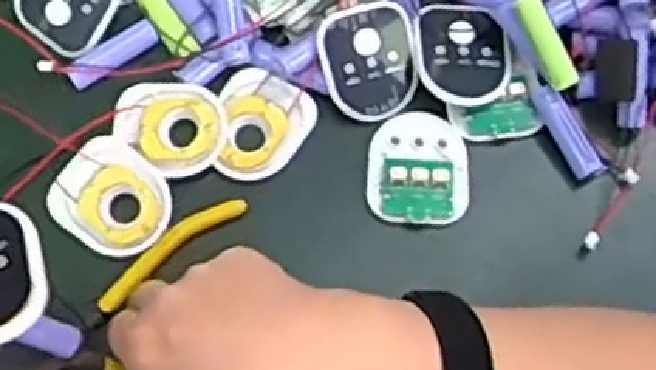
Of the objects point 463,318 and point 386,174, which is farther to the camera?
point 386,174

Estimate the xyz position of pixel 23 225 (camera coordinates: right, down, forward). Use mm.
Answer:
(-103, 14, 341)

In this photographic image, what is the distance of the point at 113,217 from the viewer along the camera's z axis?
19.51 inches

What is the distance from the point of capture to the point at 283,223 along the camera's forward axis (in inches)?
19.53

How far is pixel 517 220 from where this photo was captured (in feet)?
1.643

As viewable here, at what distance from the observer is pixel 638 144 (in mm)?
514

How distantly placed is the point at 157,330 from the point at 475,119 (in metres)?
0.201

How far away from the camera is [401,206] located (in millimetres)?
496

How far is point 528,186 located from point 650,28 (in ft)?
0.319

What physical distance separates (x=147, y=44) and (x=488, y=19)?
0.174 meters

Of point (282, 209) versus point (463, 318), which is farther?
point (282, 209)

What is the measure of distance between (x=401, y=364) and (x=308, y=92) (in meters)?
0.175

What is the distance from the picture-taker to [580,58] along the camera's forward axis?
508 millimetres

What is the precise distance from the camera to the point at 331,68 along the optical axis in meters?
0.504

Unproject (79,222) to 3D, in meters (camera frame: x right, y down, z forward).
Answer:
(-0.120, 0.018, 0.488)

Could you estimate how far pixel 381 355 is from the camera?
388 mm

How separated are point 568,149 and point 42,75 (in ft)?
0.874

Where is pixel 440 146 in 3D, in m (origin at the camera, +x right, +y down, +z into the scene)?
(0.056, -0.019, 0.508)

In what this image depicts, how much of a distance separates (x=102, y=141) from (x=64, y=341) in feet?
0.329

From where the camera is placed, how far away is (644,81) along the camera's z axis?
0.499 metres
